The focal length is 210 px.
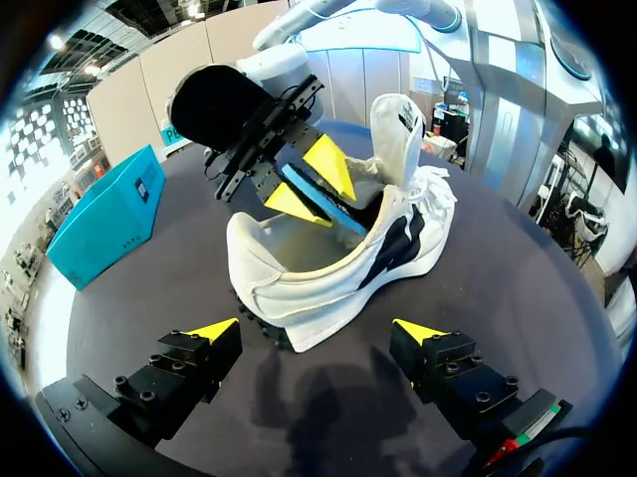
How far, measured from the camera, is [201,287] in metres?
0.235

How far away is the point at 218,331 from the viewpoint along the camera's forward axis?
0.290 ft

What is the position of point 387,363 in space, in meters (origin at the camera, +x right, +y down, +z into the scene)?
(0.062, 0.106, 0.157)

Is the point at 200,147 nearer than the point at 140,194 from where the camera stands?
No

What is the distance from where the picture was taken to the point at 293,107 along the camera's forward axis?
5.72 inches

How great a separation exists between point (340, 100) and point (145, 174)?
2298 millimetres

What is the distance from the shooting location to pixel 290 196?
0.429 ft

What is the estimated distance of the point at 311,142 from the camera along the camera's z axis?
0.128 metres

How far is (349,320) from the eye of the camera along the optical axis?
0.591 ft

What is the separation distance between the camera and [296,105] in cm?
14.4

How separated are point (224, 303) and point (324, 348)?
12.3 cm

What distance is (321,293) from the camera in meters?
0.141

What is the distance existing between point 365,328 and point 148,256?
36.8 centimetres

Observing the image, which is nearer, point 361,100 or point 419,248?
point 419,248

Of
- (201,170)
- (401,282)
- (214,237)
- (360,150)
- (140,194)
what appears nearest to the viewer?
(401,282)

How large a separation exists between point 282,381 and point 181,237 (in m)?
0.290

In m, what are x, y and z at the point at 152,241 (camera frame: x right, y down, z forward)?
(-0.318, -0.003, 0.317)

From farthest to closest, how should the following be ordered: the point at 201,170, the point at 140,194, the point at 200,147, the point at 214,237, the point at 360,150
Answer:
1. the point at 200,147
2. the point at 201,170
3. the point at 360,150
4. the point at 140,194
5. the point at 214,237

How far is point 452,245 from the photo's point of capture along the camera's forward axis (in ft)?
0.770

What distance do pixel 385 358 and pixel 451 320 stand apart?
3.12 inches

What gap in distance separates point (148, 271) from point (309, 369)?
0.297 metres

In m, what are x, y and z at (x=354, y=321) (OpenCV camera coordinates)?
(0.036, 0.075, 0.190)

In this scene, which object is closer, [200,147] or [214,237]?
[214,237]
